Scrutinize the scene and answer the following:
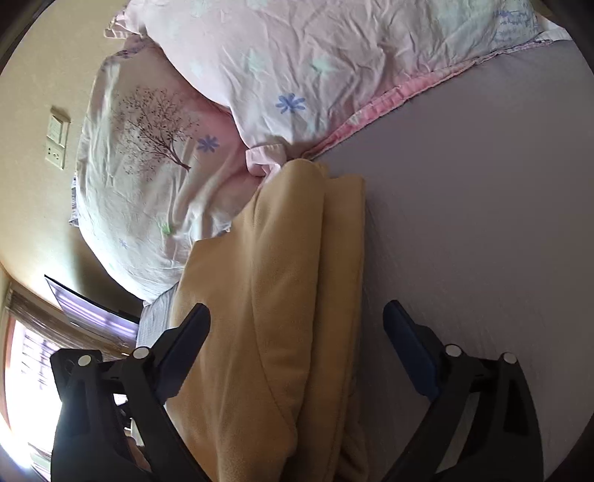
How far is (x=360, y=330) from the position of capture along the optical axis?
12.4 cm

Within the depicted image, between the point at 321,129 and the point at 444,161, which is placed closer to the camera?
the point at 444,161

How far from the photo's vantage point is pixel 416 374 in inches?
2.79

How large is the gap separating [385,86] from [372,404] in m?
0.247

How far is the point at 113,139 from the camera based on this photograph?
20.9cm

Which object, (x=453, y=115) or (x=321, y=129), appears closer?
(x=453, y=115)

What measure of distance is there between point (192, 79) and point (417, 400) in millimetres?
326

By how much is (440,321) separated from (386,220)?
76mm

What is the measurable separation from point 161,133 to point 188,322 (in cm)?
24.1

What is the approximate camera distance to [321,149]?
0.234m

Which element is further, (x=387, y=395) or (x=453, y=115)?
(x=453, y=115)

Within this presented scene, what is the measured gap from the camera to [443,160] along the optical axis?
0.127 metres

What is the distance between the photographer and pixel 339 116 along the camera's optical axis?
0.197m

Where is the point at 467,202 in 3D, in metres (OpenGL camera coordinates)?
(0.100, 0.023, -0.104)

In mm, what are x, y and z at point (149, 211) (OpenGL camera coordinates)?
(-207, 43, -275)

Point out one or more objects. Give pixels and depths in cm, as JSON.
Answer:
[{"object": "pillows", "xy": [297, 56], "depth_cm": 13.8}, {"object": "bed", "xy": [483, 223], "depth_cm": 9.4}]

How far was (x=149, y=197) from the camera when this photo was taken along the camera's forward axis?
26.3 cm

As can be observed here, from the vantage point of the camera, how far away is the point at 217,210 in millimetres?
271
